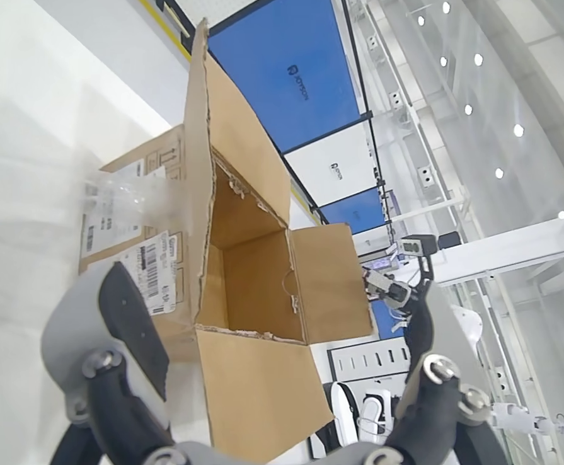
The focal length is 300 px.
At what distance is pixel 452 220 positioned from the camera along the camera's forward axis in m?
5.926

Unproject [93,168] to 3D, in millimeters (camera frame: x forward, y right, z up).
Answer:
(403, -251, 86)

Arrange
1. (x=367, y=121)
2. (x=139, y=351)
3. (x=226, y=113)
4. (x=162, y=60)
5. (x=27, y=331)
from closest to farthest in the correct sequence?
1. (x=139, y=351)
2. (x=27, y=331)
3. (x=226, y=113)
4. (x=162, y=60)
5. (x=367, y=121)

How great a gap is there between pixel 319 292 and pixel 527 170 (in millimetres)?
5963

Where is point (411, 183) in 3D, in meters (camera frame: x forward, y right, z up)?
(6.048, 2.537, 0.961)

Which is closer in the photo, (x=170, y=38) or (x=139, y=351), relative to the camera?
(x=139, y=351)

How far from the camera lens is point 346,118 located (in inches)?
120.64

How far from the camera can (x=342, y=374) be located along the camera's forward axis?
314.5cm

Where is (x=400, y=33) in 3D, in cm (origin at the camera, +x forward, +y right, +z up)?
(646.4, 239.4, 403.5)

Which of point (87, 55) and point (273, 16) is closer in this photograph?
point (87, 55)

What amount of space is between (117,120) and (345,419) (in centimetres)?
230.1

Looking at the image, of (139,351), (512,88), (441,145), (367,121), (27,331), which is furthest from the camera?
(441,145)

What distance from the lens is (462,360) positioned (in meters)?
0.083

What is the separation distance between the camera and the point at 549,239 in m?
4.164

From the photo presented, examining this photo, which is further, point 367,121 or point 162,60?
point 367,121

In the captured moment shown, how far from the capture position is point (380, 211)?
4387 mm

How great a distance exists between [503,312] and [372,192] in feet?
13.379

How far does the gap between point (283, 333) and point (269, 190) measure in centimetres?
25.5

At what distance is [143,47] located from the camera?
5.790 feet

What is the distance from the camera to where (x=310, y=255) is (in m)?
0.583

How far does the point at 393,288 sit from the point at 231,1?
2.343 meters

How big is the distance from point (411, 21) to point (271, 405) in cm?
805.0

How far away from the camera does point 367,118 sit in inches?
121.30
